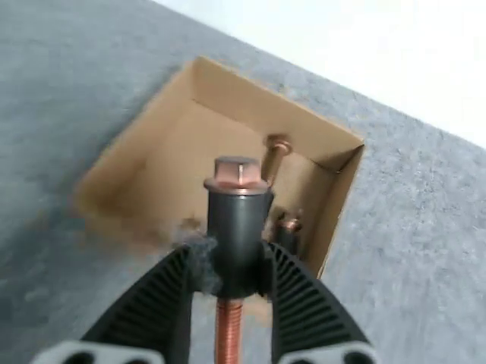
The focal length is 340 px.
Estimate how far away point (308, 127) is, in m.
0.298
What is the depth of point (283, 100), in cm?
28.9
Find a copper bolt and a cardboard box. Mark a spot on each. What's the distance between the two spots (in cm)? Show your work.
Copper bolt: at (279, 145), depth ≈ 32.1 cm
Cardboard box: at (209, 114), depth ≈ 32.4 cm
Gap in the image plane ≈ 7.2 cm
Depth gap = 32.4 - 32.1 = 0.3 cm
Distance = sqrt(gap in the image plane^2 + depth gap^2) = sqrt(7.2^2 + 0.3^2) = 7.2 cm
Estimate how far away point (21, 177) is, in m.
0.249
